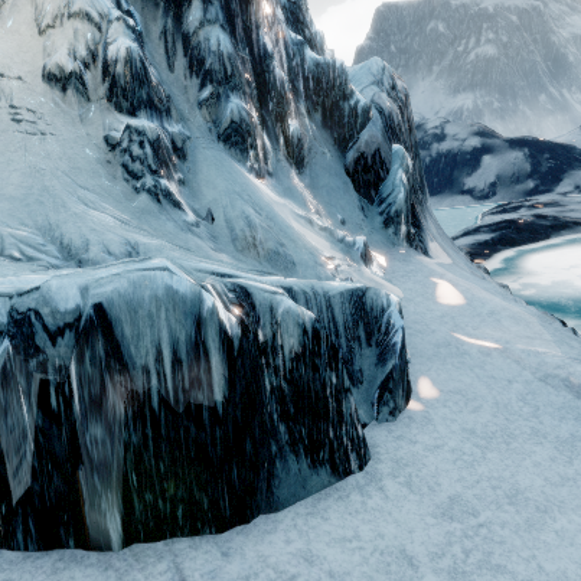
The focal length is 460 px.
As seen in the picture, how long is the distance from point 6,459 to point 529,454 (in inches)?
150

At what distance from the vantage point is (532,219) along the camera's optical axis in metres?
19.9

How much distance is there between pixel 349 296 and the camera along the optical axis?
164 inches

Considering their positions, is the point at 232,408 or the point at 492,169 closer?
the point at 232,408

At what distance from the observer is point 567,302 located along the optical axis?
1167cm

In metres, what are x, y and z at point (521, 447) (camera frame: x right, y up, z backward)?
(1.85, -1.29, -4.02)

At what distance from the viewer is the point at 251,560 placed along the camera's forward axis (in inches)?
95.0

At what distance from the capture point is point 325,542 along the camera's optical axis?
2.65 meters

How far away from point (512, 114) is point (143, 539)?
80.4 m

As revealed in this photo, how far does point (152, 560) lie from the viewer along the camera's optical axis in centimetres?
224

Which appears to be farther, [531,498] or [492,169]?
[492,169]

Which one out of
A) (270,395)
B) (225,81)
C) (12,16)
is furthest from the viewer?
(225,81)

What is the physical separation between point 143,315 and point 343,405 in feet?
5.15

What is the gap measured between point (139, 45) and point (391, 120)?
575cm

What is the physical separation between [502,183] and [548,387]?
3174cm

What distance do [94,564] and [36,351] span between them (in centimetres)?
110

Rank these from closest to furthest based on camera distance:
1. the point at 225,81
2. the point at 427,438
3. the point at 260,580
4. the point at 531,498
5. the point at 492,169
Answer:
the point at 260,580
the point at 531,498
the point at 427,438
the point at 225,81
the point at 492,169

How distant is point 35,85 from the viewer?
5.19 meters

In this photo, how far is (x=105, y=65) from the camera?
555 centimetres

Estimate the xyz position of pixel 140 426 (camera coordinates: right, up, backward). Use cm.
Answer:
(-76, -68, -221)

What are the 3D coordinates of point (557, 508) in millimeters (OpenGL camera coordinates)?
(1809, -1510, -3413)

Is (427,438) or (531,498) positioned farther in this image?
(427,438)

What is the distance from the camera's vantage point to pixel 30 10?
5.76m
